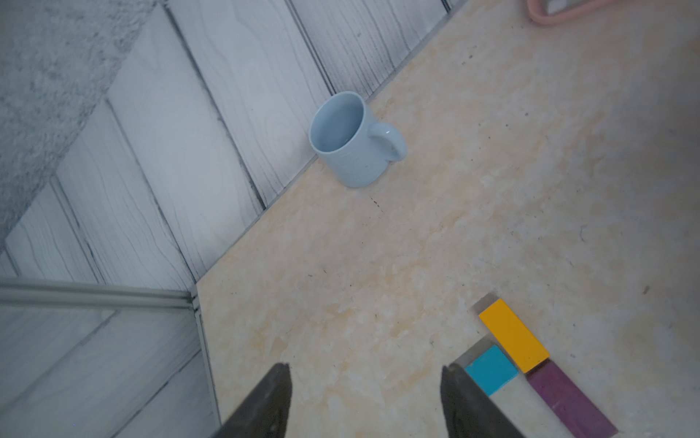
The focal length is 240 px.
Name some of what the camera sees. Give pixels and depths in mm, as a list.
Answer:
- teal block (490, 369): 236 mm

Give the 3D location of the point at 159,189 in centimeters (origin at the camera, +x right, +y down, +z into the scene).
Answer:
(-32.4, -6.0, 40.0)

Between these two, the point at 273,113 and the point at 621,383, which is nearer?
the point at 621,383

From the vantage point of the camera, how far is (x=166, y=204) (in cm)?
41.5

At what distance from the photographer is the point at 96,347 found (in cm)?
39.9

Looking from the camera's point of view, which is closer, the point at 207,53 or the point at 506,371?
the point at 506,371

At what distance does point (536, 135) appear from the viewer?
283mm

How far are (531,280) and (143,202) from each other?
56.0cm

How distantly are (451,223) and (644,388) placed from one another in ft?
0.667

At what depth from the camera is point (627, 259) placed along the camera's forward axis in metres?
0.222

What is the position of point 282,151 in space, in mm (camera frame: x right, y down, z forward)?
(-133, -130, 437)

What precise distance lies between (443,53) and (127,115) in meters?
0.467

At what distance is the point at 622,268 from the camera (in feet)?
0.728

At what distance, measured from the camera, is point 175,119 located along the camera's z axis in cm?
36.0

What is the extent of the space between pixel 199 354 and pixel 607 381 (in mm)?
623

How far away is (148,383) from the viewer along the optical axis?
0.417m

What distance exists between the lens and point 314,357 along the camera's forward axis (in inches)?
13.46

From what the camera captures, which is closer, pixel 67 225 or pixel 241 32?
pixel 241 32
